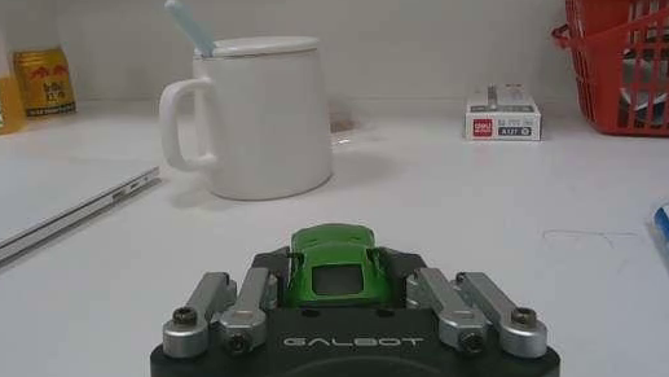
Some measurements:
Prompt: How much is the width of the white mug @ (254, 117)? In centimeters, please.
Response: 10.4 cm

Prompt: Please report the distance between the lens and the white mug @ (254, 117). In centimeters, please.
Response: 30.4 cm

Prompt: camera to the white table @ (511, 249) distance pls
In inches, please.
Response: 9.3 in

